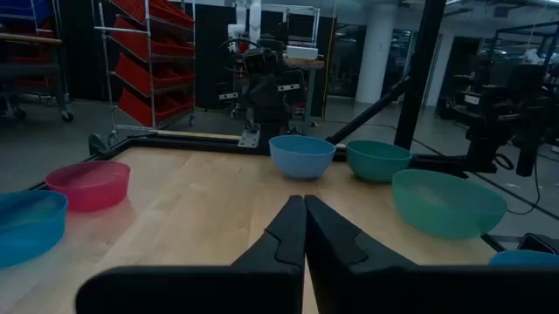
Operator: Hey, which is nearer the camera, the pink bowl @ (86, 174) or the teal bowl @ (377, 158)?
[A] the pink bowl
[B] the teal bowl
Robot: [A] the pink bowl
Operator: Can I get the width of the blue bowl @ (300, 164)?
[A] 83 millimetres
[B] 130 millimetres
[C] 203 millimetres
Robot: [B] 130 millimetres
